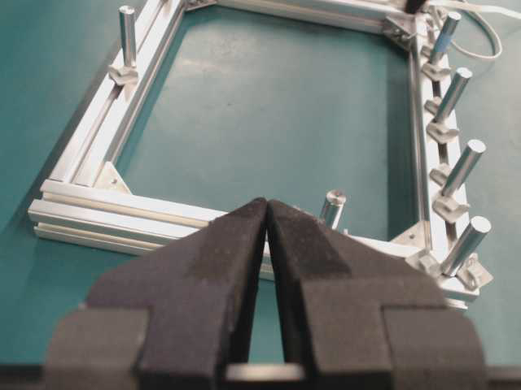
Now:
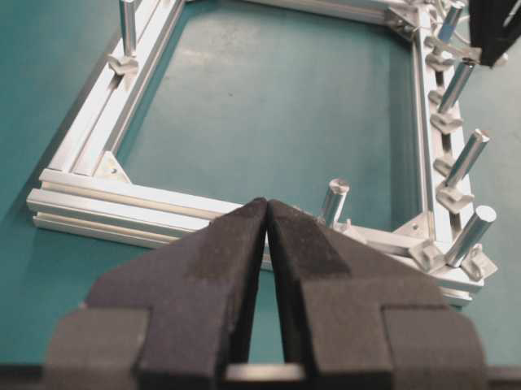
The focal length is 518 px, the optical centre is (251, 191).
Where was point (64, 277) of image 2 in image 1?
[65, 287]
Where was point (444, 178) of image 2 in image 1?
[440, 187]
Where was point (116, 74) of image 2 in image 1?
[116, 84]
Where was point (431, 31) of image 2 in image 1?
[428, 40]
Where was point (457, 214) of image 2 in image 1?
[453, 224]
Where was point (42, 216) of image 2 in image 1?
[43, 226]
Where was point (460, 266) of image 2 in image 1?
[455, 275]
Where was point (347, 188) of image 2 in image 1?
[344, 198]
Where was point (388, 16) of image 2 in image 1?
[386, 25]
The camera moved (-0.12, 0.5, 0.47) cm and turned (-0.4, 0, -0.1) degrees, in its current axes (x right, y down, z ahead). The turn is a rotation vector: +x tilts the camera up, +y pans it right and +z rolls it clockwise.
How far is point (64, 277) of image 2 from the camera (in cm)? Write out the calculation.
In image 1: (65, 287)
Lens distortion: small
Corrected for the turn = (65, 287) rotated by (0.4, 0, 0.1) degrees = (65, 283)
Shift in y = 283 - 277 = 6 px, too small to triangulate
Depth ≈ 34.2 cm
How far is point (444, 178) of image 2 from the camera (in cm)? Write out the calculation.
In image 1: (440, 187)
Lens distortion: small
Corrected for the turn = (440, 187) rotated by (0.4, 0, 0.1) degrees = (440, 184)
Shift in y = 184 - 178 = 6 px, too small to triangulate
Depth ≈ 39.9 cm
